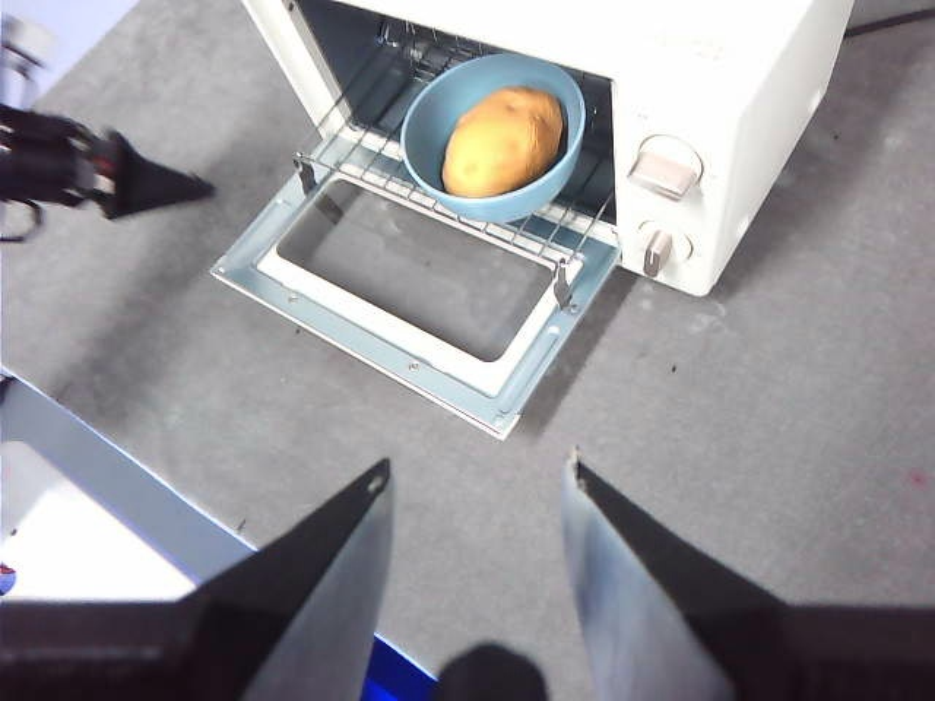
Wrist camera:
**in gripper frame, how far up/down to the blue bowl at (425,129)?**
Up: 1.9 inches

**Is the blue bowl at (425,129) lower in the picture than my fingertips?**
Nope

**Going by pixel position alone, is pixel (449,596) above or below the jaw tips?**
Below

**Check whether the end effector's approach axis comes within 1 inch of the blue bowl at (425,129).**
Nope

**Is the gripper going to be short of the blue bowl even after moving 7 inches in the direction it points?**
Yep

